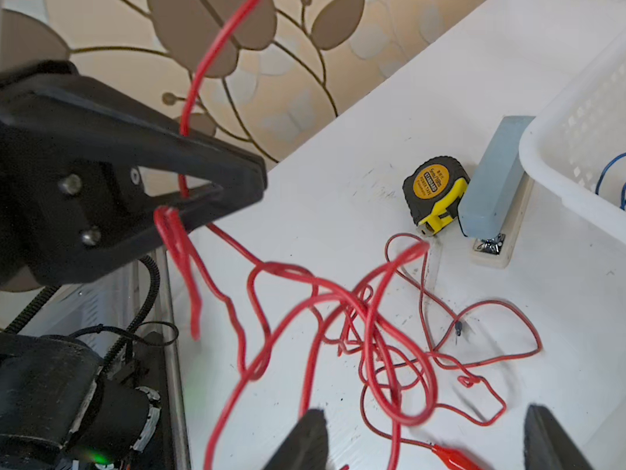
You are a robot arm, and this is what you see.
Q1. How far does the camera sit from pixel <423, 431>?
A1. Roughly 30.6 cm from the viewpoint.

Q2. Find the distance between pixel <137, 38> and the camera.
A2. It's roughly 55.9 cm from the lens.

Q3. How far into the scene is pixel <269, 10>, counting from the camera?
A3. About 57.2 cm from the camera.

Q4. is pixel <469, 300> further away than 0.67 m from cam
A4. No.

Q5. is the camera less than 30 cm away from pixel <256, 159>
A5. Yes.

